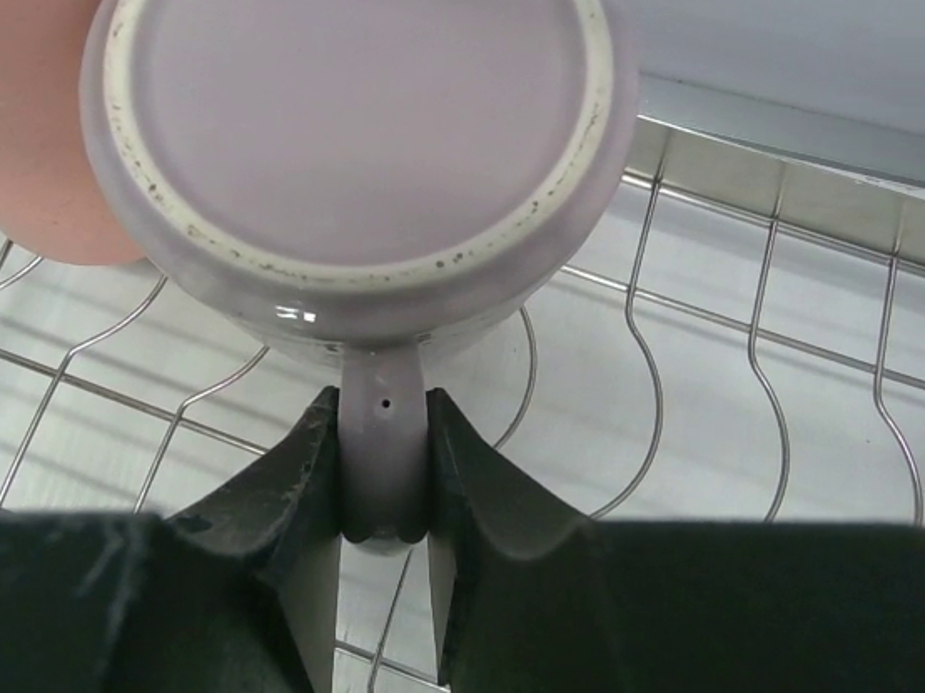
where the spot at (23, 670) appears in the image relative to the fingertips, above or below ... below
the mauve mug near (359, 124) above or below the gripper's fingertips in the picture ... above
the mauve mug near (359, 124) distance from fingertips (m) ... 0.06
